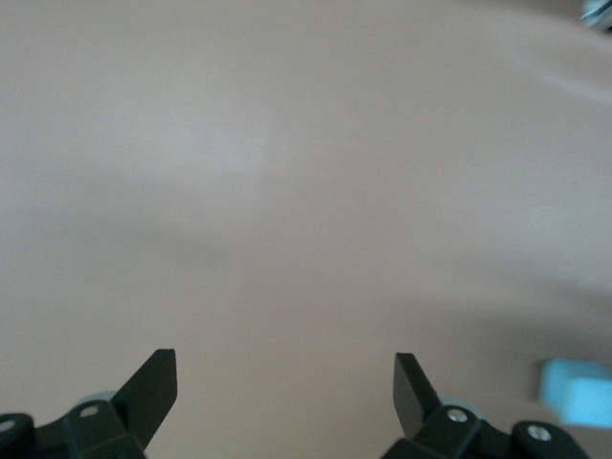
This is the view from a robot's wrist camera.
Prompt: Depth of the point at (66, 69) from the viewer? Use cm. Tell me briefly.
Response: Close to 59.5 cm.

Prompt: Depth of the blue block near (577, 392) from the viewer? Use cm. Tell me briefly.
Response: Close to 47.3 cm.

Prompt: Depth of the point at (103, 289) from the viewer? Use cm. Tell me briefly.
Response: Close to 61.3 cm.

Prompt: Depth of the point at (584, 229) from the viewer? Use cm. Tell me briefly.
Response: Close to 50.3 cm.

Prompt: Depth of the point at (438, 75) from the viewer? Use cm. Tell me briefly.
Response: Close to 51.6 cm.

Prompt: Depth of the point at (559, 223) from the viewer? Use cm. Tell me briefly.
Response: Close to 50.7 cm.

